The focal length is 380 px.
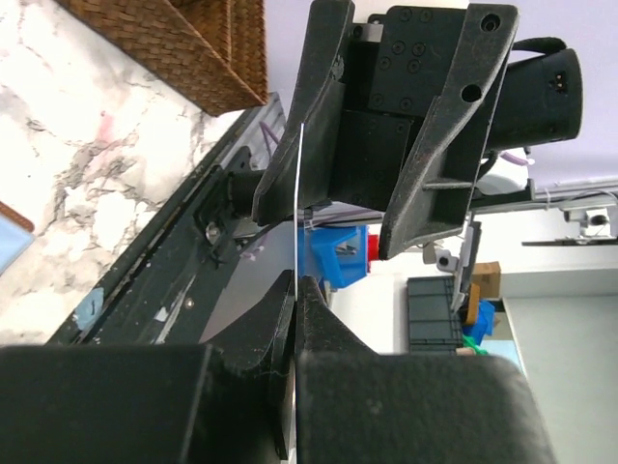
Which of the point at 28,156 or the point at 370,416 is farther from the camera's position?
the point at 28,156

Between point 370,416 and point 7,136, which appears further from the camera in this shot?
point 7,136

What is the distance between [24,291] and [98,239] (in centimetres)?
7.4

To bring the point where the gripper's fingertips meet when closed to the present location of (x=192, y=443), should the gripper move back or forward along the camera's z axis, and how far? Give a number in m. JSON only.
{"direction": "back", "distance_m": 0.114}

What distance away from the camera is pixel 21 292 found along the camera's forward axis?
0.836 ft

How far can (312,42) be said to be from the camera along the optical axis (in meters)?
0.179

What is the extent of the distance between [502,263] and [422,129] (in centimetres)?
315.0

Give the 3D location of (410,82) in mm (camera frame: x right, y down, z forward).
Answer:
(49, -76, 185)

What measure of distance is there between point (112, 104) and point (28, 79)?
79 mm

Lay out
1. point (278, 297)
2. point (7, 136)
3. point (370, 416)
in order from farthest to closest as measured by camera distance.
point (7, 136) → point (278, 297) → point (370, 416)

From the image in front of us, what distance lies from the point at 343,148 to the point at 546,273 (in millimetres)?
3181

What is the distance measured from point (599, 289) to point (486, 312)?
1.130 m

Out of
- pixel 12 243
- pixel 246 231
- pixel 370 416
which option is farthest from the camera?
pixel 246 231

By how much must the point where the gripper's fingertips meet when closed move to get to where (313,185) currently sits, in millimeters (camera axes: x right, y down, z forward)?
(7, -43, 32)

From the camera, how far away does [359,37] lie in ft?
0.634

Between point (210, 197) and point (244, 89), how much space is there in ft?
0.459

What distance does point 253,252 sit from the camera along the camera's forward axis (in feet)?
1.980

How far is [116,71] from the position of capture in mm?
353

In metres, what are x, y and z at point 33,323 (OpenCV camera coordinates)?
(-0.194, 0.060, 0.260)

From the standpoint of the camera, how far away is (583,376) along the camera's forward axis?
259.2 centimetres

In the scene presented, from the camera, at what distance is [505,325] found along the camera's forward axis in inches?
115.86

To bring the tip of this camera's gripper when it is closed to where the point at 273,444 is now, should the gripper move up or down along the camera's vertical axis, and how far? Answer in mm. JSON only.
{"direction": "down", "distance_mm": 21}

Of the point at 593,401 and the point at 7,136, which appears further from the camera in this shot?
the point at 593,401

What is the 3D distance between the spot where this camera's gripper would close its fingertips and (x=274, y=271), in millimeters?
547

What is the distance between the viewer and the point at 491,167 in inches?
15.07

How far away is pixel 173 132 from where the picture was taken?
432mm

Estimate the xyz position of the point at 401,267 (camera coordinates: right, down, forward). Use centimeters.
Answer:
(69.2, 23.6, 292.4)
